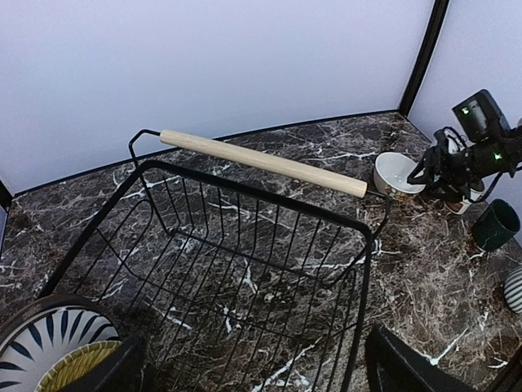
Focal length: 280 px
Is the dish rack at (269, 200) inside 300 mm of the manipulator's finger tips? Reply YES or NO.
YES
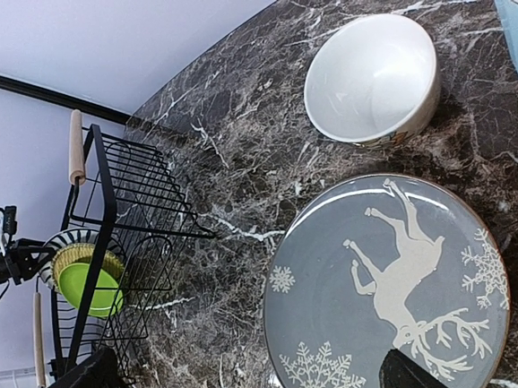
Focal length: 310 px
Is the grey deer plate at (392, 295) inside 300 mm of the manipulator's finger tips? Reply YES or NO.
YES
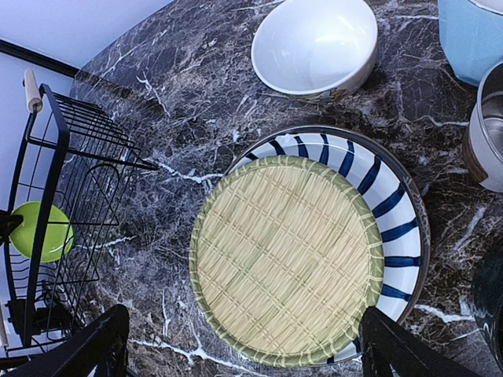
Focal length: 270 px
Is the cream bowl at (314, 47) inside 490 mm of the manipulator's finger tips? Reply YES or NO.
YES
